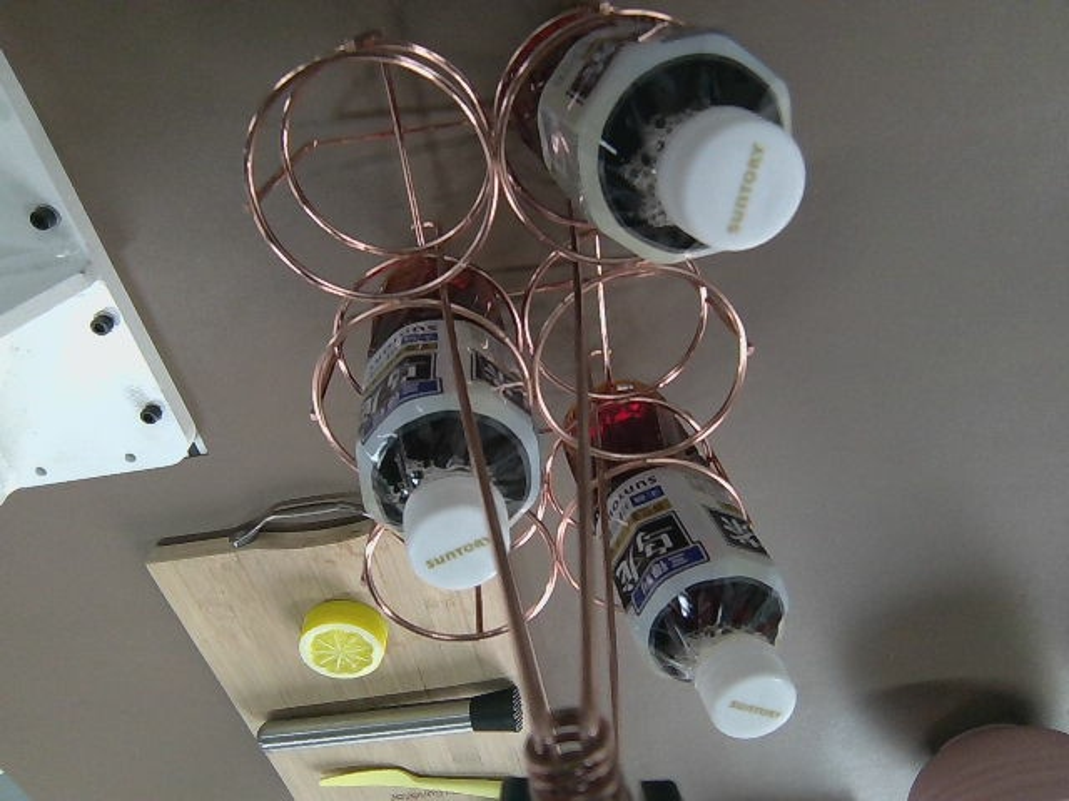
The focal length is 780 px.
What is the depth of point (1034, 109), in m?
0.373
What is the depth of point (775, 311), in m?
0.433
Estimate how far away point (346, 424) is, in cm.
47.5
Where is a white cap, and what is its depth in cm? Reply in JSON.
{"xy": [446, 529], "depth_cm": 24.7}
